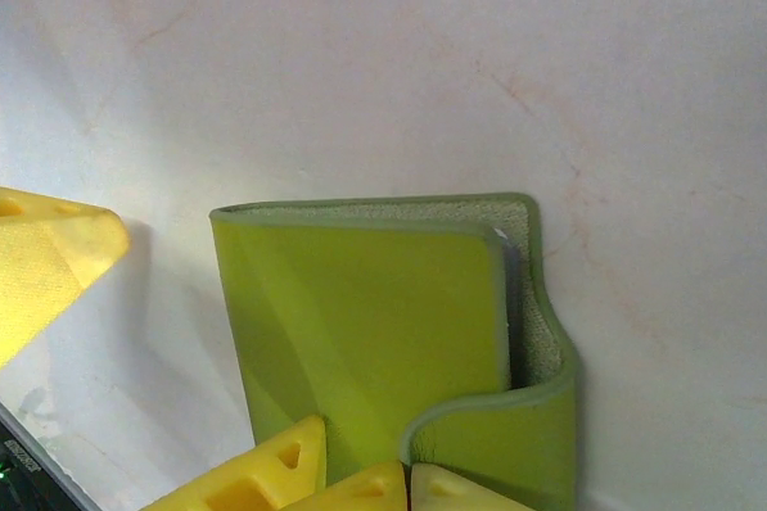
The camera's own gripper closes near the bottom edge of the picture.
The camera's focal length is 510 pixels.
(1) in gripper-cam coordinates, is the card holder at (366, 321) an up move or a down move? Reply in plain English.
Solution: Judging by the wrist camera, the tool tip reaches alignment with the card holder at (366, 321) by moving up.
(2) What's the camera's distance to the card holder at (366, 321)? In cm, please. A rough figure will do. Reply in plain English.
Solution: The range from the camera to the card holder at (366, 321) is 10 cm.
